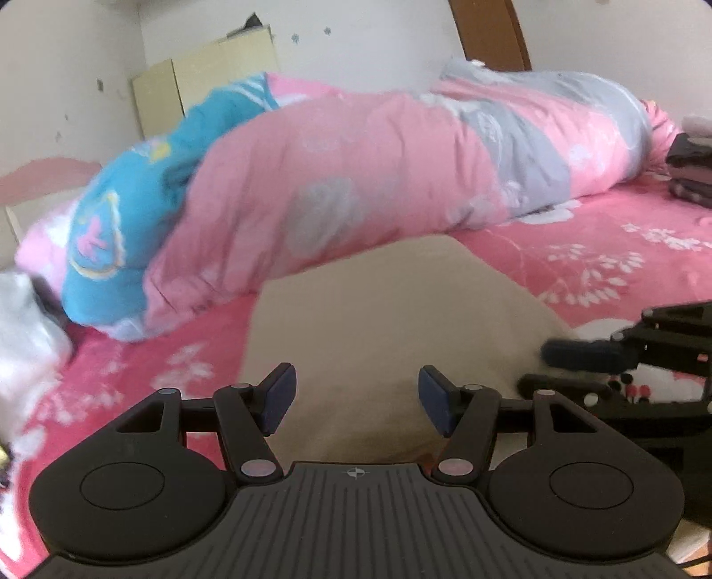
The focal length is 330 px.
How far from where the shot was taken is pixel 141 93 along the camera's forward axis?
6.328 ft

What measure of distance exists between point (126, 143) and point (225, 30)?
4.586 ft

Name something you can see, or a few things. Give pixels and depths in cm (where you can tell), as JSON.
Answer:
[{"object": "pink bedsheet", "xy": [623, 267], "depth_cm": 28.2}, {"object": "cream cabinet", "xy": [205, 80], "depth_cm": 199.8}, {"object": "folded tan garment", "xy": [378, 312]}, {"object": "blue cover", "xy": [134, 201], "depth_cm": 31.6}]

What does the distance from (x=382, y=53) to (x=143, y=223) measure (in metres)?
3.141

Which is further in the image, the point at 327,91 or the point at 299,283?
the point at 327,91

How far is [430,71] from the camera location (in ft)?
8.752

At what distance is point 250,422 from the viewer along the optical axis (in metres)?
0.079

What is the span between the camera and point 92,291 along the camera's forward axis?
373 millimetres

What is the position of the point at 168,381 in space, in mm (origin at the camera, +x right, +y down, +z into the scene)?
(-197, 91, 302)

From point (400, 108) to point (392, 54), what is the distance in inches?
114.78

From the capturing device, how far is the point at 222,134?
15.84 inches

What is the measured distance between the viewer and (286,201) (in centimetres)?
40.2

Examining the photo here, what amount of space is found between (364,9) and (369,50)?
48.1 cm

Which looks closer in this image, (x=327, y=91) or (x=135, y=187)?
(x=135, y=187)

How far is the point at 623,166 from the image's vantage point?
1.676 feet

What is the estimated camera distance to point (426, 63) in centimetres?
262.7

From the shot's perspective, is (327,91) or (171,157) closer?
(171,157)

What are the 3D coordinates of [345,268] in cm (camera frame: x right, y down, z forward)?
(-1.1, -2.7, 33.3)
